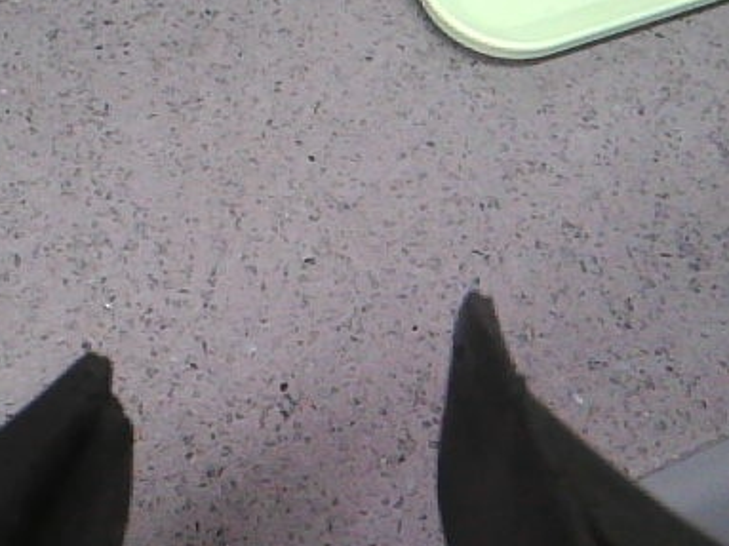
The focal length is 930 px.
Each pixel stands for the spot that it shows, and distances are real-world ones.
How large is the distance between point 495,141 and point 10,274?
0.166 meters

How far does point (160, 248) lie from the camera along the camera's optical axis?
0.292 m

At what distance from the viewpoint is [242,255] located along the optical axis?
29.5 cm

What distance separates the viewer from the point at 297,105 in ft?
1.048

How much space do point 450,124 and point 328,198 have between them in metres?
0.053

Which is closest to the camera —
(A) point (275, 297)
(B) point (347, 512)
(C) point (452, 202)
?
(B) point (347, 512)

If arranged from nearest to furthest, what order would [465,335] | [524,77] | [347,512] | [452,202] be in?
1. [465,335]
2. [347,512]
3. [452,202]
4. [524,77]

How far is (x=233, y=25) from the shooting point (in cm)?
32.9

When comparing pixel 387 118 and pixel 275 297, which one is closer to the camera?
pixel 275 297

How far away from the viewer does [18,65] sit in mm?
311

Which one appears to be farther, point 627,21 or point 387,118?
point 627,21

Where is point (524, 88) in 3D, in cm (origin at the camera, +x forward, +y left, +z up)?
(33.4, -5.7, 6.6)

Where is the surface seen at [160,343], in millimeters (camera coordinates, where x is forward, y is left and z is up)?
(280, 61, -21)

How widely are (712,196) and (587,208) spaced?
0.045 m

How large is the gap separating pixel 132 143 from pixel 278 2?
0.259 feet

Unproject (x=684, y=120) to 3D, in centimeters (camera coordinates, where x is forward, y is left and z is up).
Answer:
(33.8, -11.3, 5.4)

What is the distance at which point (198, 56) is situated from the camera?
32.2cm

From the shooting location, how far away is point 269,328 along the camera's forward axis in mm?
286

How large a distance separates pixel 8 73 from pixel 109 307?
0.094 m

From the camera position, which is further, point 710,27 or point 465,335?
point 710,27

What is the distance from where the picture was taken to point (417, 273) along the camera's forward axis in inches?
11.80

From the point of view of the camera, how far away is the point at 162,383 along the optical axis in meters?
0.275

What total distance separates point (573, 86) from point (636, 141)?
30 millimetres
